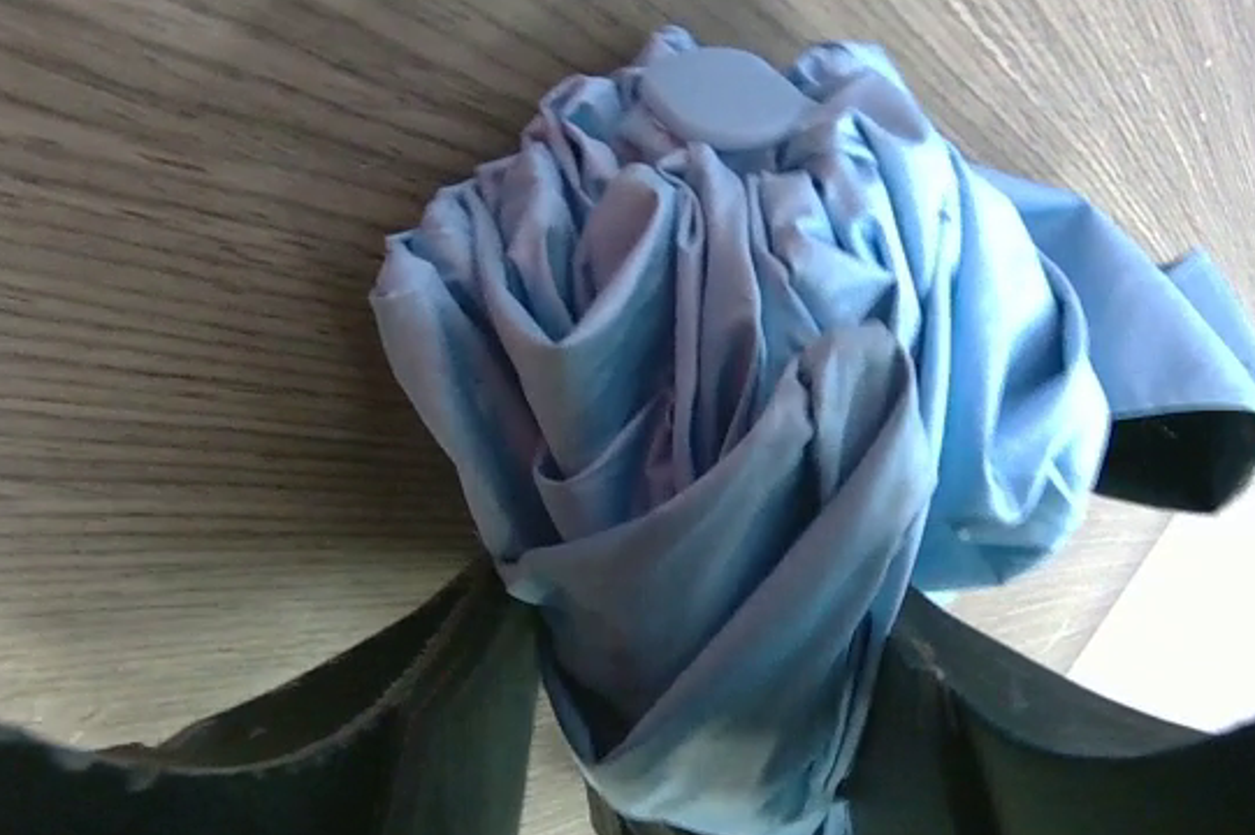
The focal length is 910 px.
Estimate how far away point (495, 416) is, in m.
0.099
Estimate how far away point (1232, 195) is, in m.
0.327
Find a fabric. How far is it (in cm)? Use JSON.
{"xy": [755, 390], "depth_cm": 9.2}
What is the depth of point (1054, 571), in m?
0.448
